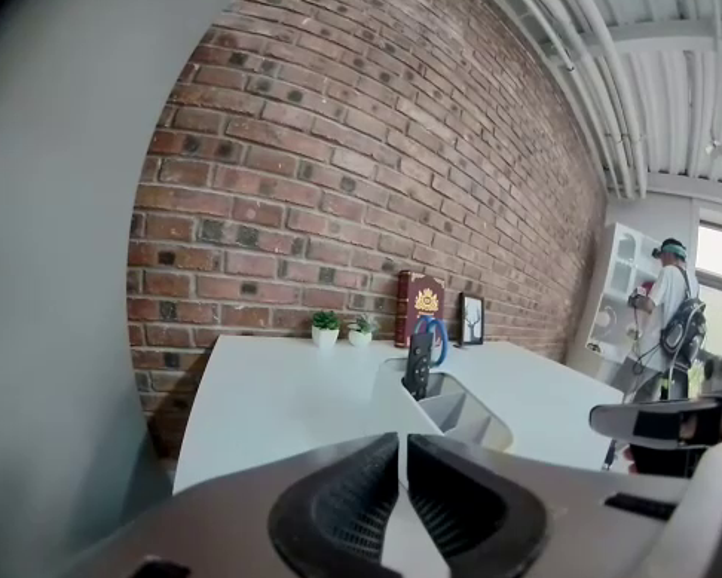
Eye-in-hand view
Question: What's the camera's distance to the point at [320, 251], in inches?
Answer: About 22.6 inches from the camera.

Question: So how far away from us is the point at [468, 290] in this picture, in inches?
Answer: It's about 32.9 inches away.

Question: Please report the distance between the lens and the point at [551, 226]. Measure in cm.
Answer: 109.5 centimetres or so.

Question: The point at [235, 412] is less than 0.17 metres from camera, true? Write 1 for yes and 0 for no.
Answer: 0

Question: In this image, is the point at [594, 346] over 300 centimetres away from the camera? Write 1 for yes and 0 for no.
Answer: 0

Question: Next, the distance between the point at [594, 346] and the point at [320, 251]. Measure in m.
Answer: The distance is about 2.372 metres.

